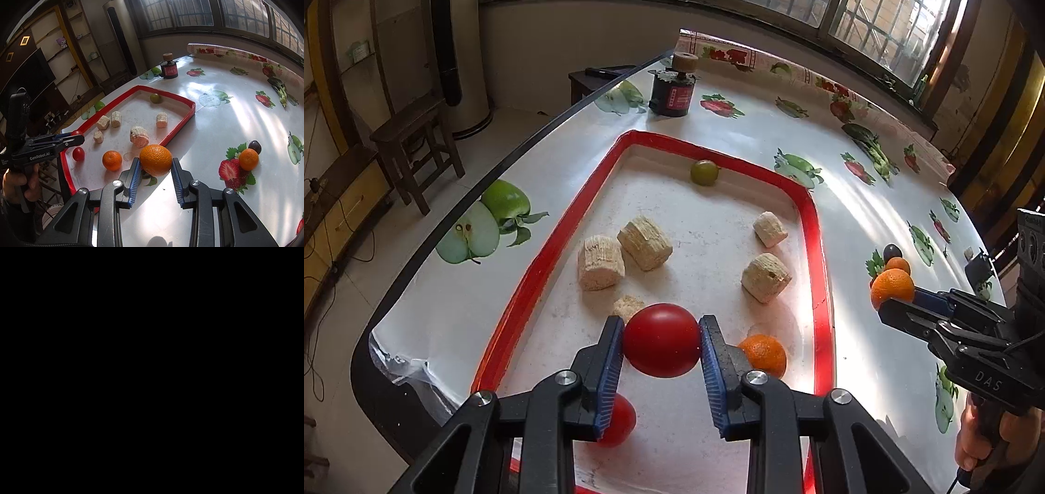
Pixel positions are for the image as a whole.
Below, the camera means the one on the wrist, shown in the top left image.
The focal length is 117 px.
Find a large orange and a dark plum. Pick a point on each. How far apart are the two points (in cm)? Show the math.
Large orange: at (155, 159), depth ≈ 10.1 cm
Dark plum: at (254, 146), depth ≈ 14.3 cm
Gap in the image plane ≈ 16.8 cm
Depth gap = 14.3 - 10.1 = 4.2 cm
Total distance = √(gap in the image plane² + depth gap²) = √(16.8² + 4.2²) = 17.3 cm
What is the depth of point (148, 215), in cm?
14.3
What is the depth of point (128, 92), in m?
0.336
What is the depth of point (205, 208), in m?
0.049
